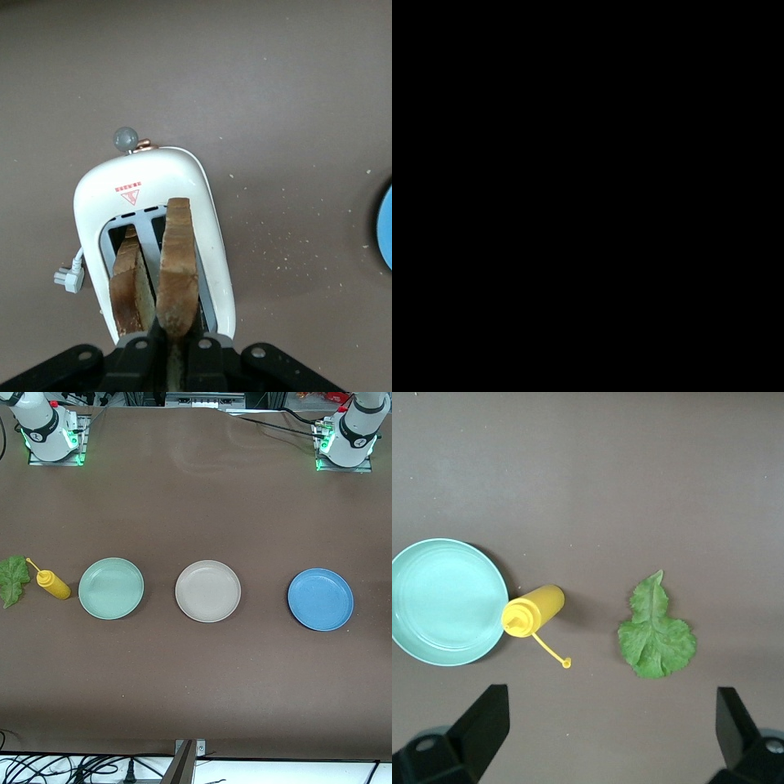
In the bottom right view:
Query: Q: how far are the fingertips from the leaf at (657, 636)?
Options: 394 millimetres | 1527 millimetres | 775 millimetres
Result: 394 millimetres
